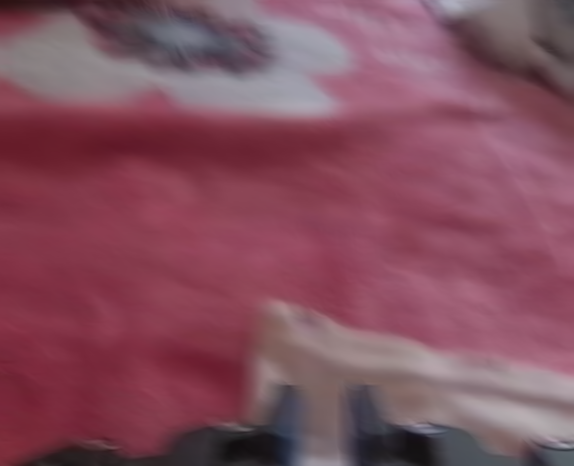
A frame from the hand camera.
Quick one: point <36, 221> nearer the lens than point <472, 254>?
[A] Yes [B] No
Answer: [A]
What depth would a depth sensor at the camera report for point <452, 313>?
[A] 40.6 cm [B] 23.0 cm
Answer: [B]
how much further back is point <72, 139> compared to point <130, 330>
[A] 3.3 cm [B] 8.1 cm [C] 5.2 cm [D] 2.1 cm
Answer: [C]
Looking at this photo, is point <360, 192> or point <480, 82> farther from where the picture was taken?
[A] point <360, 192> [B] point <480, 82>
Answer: [B]
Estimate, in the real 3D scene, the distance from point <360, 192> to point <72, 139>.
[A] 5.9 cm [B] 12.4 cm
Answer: [B]
